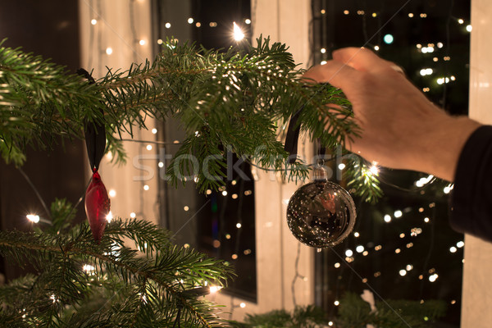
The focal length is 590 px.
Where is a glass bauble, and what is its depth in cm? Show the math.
Position in the image: (321, 214)
Edge pixels: (287, 219), (354, 209)
Apparent size = sqrt((354 - 287)^2 + (219 - 209)^2) = 68 px
True size: about 7.3 cm
Distance from the camera = focal length * true size / apparent size = 590 * 7.3 / 68 = 63.3 cm
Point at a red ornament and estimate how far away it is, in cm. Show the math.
Position in the image: (97, 206)
Edge pixels: (94, 168), (97, 243)
Apparent size = sqrt((97 - 94)^2 + (243 - 168)^2) = 75 px
True size: about 7.7 cm
Distance from the camera = focal length * true size / apparent size = 590 * 7.7 / 75 = 60.6 cm
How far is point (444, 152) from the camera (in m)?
0.499
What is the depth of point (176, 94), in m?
0.629
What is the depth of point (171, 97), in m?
0.631
